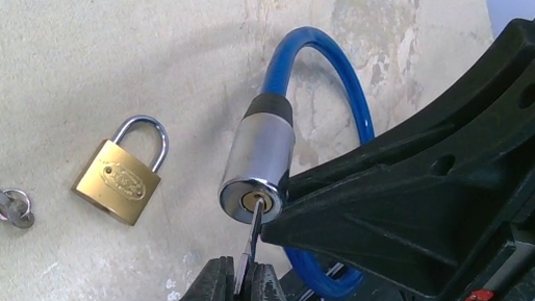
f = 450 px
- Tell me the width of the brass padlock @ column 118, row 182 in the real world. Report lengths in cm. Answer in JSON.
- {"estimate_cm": 3.5}
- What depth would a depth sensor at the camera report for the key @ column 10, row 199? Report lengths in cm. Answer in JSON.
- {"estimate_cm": 20.5}
